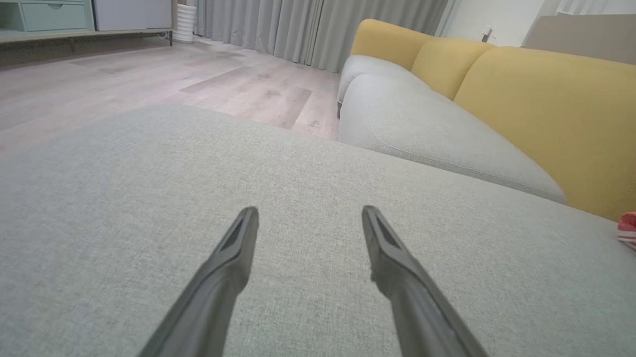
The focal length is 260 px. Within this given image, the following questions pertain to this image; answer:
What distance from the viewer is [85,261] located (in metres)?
0.165

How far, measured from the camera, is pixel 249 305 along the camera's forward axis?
168mm

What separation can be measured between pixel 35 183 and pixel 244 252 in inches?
10.48

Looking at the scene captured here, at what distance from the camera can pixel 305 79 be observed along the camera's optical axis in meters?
2.747

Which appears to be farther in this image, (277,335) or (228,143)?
(228,143)

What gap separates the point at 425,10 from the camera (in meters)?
3.153

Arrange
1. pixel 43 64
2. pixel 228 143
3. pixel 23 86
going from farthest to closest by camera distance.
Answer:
pixel 43 64 > pixel 23 86 > pixel 228 143

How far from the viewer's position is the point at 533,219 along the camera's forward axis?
35.8cm

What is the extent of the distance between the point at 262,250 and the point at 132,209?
4.59 inches

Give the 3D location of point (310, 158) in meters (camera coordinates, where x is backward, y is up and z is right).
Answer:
(-0.358, 0.027, -0.010)

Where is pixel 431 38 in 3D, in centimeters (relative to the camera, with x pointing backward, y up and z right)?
(-252.7, 131.3, 106.2)

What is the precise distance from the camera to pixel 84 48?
187.8 cm

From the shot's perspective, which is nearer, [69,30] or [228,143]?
[228,143]

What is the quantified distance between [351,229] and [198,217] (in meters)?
0.138

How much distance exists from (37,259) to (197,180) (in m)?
0.134

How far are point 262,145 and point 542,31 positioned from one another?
1875 mm

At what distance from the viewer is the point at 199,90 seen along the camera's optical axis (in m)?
1.674

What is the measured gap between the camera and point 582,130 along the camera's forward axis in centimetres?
74.0

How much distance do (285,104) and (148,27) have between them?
58.35 inches

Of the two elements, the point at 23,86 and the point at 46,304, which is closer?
the point at 46,304

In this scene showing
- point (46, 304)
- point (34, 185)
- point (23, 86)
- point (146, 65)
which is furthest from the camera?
point (146, 65)

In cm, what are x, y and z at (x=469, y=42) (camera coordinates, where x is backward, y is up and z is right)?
(-172.5, 87.2, 96.7)

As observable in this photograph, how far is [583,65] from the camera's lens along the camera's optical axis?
2.742 ft
